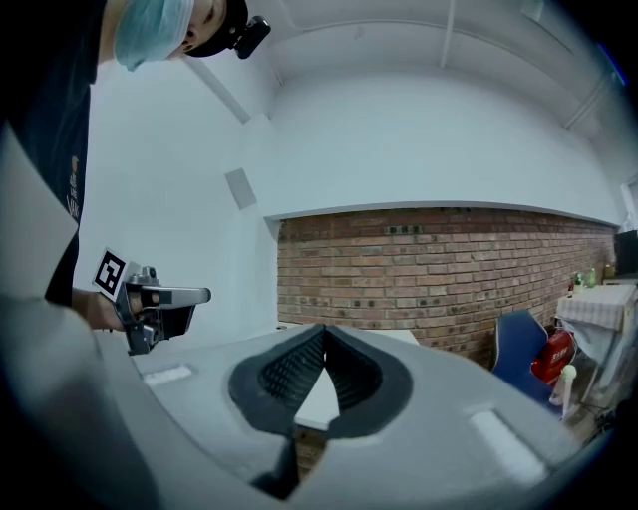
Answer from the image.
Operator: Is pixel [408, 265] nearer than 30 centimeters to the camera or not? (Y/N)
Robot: N.
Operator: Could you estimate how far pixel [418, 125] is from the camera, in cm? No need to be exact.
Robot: Somewhere near 70 centimeters.
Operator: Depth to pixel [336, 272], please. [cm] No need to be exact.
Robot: The depth is 88 centimeters.
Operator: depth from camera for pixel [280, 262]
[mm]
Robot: It's 987 millimeters away.
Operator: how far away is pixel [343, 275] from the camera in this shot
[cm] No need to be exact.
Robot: Estimated at 87 centimeters.
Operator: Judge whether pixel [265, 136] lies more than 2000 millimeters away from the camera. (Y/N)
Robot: N.
